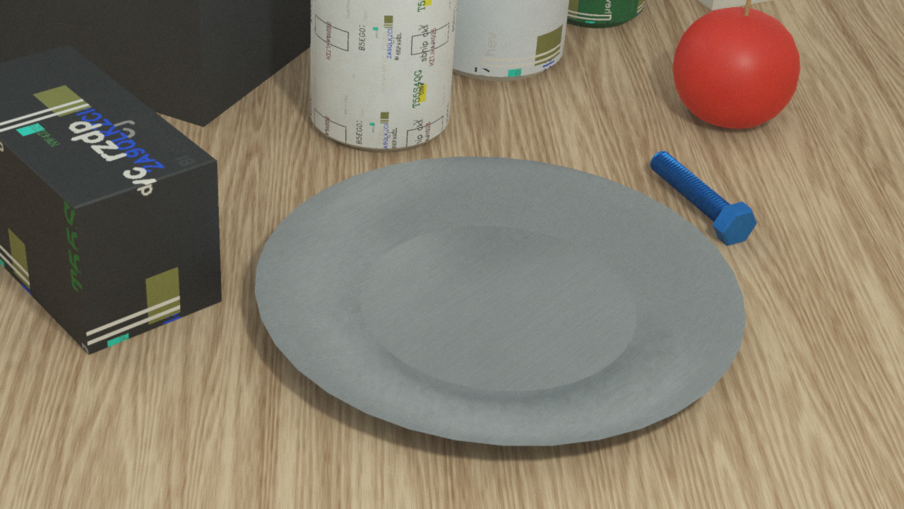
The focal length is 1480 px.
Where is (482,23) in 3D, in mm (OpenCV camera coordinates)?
(17, -126, 810)

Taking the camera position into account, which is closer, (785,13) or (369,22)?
(369,22)

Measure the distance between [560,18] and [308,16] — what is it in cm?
14.4

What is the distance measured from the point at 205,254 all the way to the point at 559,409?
0.542 feet

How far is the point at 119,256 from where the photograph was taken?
1.962 ft

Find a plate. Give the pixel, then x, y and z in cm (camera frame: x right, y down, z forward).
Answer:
[500, 301], at (2.1, 2.1, 65.5)

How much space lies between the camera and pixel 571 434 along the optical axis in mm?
569

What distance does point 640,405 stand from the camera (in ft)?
1.93

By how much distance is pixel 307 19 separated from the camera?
2.769ft

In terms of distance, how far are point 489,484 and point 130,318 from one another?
0.17m

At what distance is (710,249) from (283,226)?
7.71 inches

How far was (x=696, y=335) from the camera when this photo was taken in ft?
2.07

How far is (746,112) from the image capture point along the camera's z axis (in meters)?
0.78

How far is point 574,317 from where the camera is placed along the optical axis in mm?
649

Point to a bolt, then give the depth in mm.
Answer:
(706, 200), 720 mm

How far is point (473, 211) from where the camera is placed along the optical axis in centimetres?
70.9

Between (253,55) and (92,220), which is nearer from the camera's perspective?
(92,220)

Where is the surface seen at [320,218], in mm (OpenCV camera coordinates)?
(-61, -17, 685)

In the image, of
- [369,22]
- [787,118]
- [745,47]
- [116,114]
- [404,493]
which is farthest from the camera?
[787,118]
